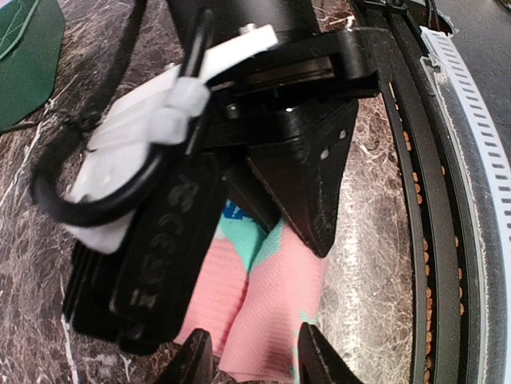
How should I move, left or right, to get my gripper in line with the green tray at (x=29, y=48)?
left
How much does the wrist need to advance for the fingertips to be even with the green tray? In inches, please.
6.3
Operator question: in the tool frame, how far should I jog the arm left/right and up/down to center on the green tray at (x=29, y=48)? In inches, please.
8.5 left and 5.5 up
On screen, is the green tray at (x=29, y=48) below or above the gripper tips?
above
